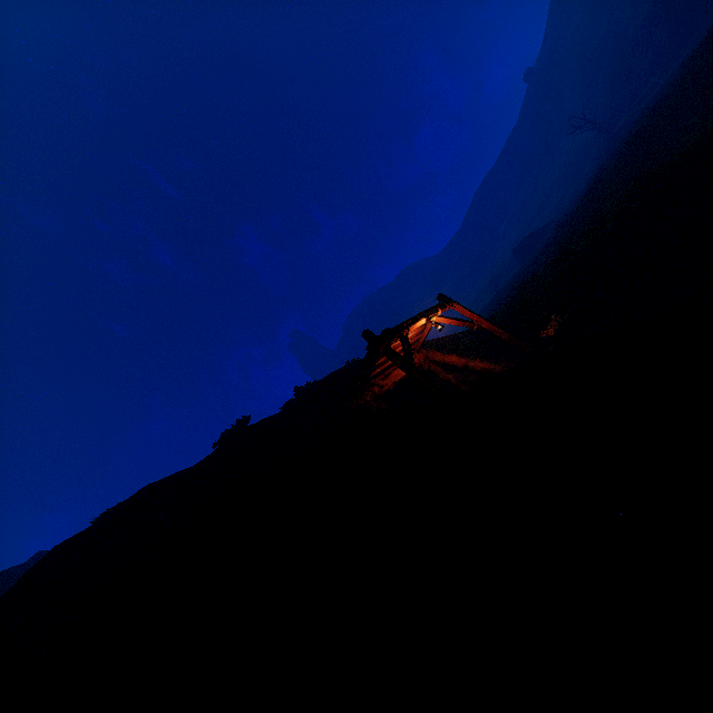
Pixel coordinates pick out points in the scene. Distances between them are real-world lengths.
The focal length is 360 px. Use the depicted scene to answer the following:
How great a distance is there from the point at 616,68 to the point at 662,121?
40920mm

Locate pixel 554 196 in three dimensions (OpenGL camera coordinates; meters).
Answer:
(34.04, 27.52, -61.38)

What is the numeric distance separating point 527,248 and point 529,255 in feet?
12.9

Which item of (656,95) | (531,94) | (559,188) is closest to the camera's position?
(656,95)

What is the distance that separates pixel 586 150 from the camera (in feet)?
183

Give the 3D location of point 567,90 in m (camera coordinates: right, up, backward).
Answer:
(37.77, 47.54, -63.78)

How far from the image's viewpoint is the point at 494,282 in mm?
62406

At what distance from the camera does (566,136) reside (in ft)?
225

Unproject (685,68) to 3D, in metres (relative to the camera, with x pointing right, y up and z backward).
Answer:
(24.04, 21.03, -26.03)

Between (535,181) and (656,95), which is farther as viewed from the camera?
(535,181)

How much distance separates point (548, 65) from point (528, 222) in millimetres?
30612

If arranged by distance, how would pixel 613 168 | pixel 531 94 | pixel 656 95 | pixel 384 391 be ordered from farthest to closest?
pixel 531 94, pixel 656 95, pixel 613 168, pixel 384 391

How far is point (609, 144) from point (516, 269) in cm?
1853

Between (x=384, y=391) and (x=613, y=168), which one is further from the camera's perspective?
(x=613, y=168)

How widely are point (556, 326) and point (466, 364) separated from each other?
317 cm

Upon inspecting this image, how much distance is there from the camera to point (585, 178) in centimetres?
4969

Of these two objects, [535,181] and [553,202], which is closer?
[553,202]

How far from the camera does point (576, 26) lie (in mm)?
61531

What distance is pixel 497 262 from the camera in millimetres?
75688

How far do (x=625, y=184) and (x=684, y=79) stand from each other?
9212 mm

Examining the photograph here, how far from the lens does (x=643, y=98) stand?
1624 inches

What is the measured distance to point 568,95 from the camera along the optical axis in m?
63.6

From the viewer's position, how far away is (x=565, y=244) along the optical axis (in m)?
20.1
